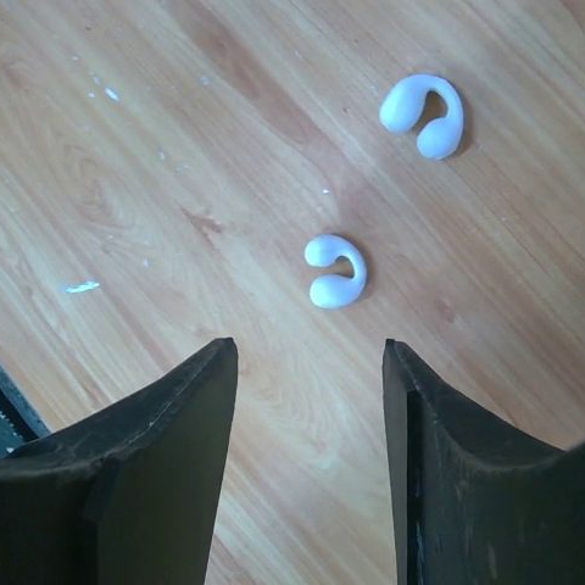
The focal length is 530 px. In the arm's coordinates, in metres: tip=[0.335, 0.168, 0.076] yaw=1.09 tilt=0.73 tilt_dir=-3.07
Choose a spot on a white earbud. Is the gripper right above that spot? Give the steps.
White earbud: pixel (338, 289)
Spot straight below the gripper: (377, 296)
Offset right in the image ≈ -0.012 m
Offset up in the image ≈ 0.004 m
Image right, in the arm's axes = (cos(yaw), sin(yaw)) = (cos(1.09), sin(1.09)) = (0.462, 0.887)
Image up, in the arm's axes = (-sin(yaw), cos(yaw)) = (-0.887, 0.462)
Move = offset right × image right + offset up × image up = -0.012 × (0.462, 0.887) + 0.004 × (-0.887, 0.462) = (-0.009, -0.009) m
Target = tip + move = (0.335, 0.168) + (-0.009, -0.009) = (0.326, 0.159) m
Length of the move = √((-0.009)² + (-0.009)²) = 0.013 m
Lined up (within 0.02 m)? 0.013 < 0.02, so yes
